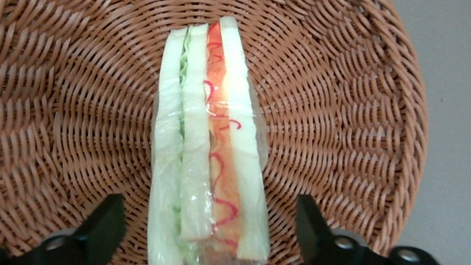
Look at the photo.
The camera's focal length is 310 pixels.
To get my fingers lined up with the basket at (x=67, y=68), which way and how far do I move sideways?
left 10.7 centimeters

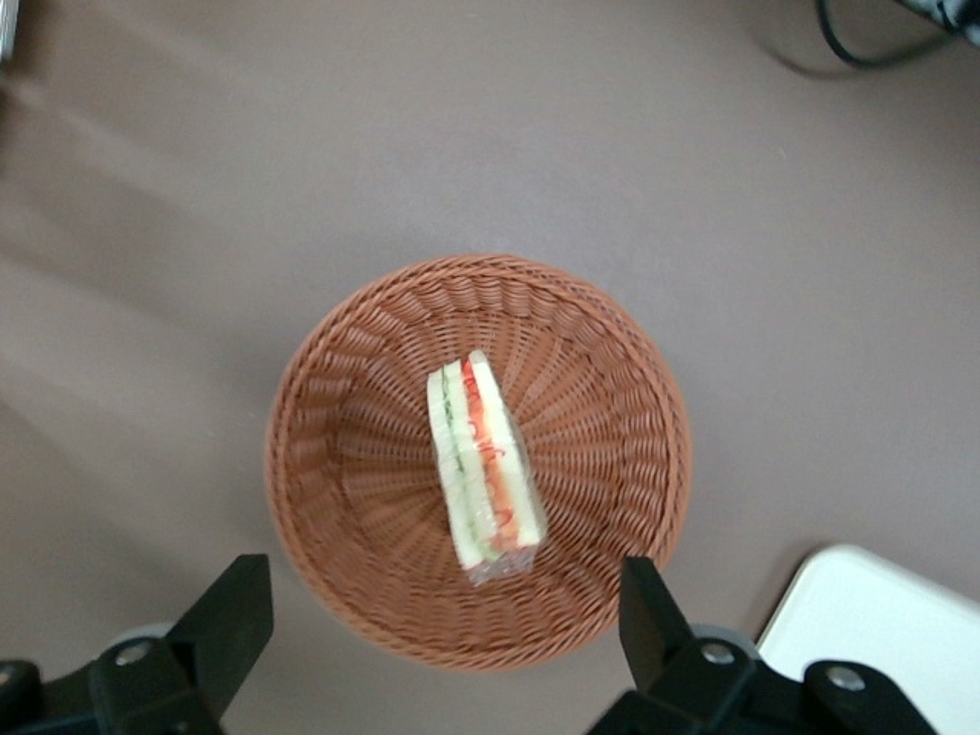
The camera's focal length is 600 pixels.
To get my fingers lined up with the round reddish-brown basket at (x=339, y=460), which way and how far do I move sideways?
left 10.4 centimeters

